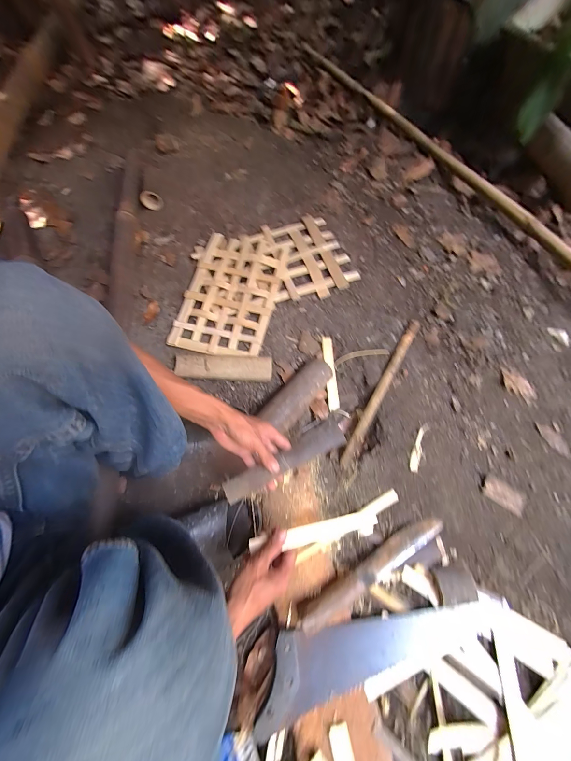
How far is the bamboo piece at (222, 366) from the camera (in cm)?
65.1
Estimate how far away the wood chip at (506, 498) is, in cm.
53.3
